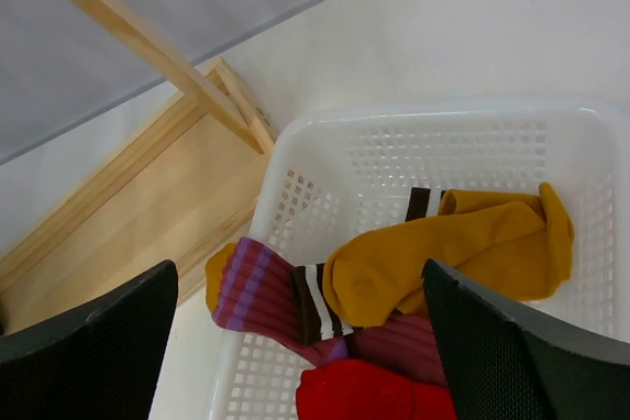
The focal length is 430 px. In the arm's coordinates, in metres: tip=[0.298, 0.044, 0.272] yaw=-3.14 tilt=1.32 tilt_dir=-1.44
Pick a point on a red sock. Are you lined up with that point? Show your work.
Red sock: at (383, 419)
Spot straight below the gripper: (441, 346)
Offset right in the image ~ -0.041 m
Offset up in the image ~ -0.054 m
Image right, in the arm's axes = (cos(yaw), sin(yaw)) = (cos(-3.14), sin(-3.14)) = (-1.000, -0.002)
Image up, in the arm's axes = (-sin(yaw), cos(yaw)) = (0.002, -1.000)
Move = offset right * image right + offset up * image up = -0.041 * (-1.000, -0.002) + (-0.054) * (0.002, -1.000) = (0.041, 0.054) m
Target = tip + move = (0.298, 0.044) + (0.041, 0.054) = (0.339, 0.098) m
Distance to move = sqrt(0.041**2 + 0.054**2) = 0.068 m
Lined up (within 0.02 m)? 0.068 >= 0.02, so no
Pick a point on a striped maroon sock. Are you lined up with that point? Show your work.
Striped maroon sock: at (267, 297)
Spot straight below the gripper: (441, 346)
Offset right in the image ~ -0.116 m
Offset up in the image ~ 0.036 m
Image right, in the arm's axes = (cos(yaw), sin(yaw)) = (cos(-3.14), sin(-3.14)) = (-1.000, -0.002)
Image up, in the arm's axes = (-sin(yaw), cos(yaw)) = (0.002, -1.000)
Move = offset right * image right + offset up * image up = -0.116 * (-1.000, -0.002) + 0.036 * (0.002, -1.000) = (0.116, -0.036) m
Target = tip + move = (0.298, 0.044) + (0.116, -0.036) = (0.414, 0.008) m
Distance to move = sqrt(0.116**2 + (-0.036)**2) = 0.121 m
Lined up (within 0.02 m)? 0.121 >= 0.02, so no
